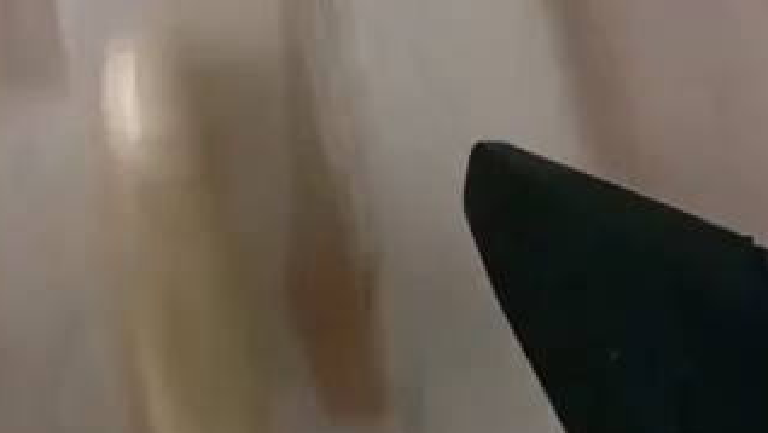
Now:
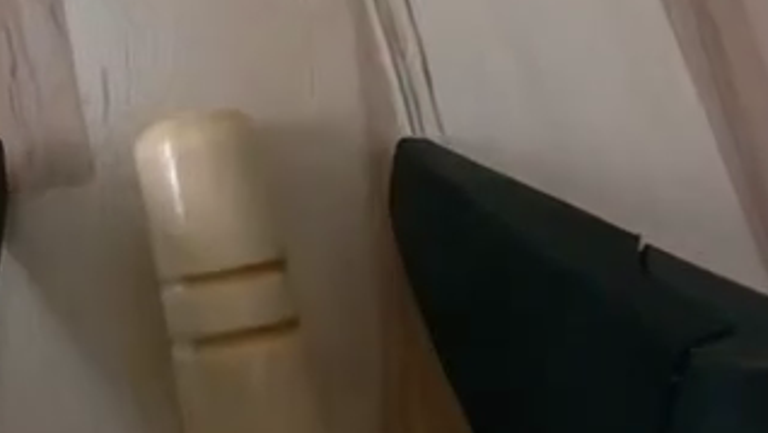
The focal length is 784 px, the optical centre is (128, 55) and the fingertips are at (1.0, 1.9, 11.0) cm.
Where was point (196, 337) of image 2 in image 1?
[140, 231]
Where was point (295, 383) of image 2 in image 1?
[213, 273]
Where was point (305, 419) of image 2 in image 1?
[219, 301]
